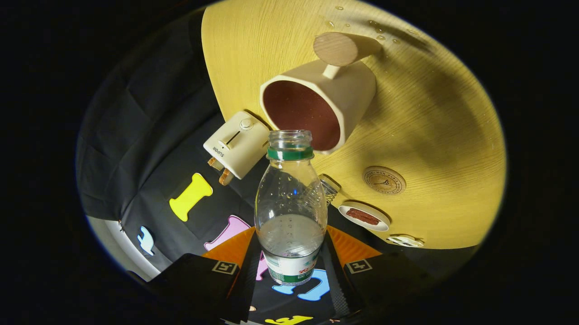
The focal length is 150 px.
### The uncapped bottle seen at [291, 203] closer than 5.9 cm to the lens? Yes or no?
No

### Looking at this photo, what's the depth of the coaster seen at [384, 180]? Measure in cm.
25 cm or so.

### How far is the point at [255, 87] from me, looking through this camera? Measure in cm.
About 28 cm from the camera.

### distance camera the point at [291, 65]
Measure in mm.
Somewhere near 179 mm.

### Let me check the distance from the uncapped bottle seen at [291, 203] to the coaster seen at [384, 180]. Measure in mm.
~237 mm

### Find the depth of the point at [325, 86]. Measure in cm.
Roughly 7 cm from the viewpoint.

